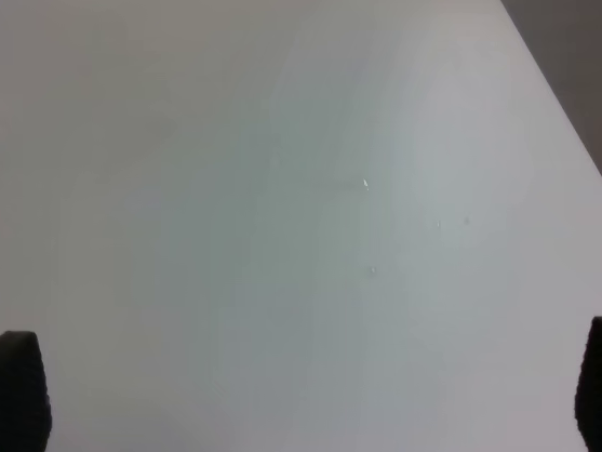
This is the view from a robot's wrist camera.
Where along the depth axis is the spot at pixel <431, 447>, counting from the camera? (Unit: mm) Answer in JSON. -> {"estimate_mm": 335}
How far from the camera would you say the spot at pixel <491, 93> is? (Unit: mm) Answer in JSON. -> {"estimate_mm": 493}
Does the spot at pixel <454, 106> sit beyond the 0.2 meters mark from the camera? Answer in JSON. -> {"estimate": true}
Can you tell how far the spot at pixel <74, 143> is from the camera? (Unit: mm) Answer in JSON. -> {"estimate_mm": 462}
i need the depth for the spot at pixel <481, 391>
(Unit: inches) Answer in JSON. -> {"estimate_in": 13.9}
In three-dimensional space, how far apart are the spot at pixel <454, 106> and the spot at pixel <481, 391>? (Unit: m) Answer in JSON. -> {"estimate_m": 0.222}
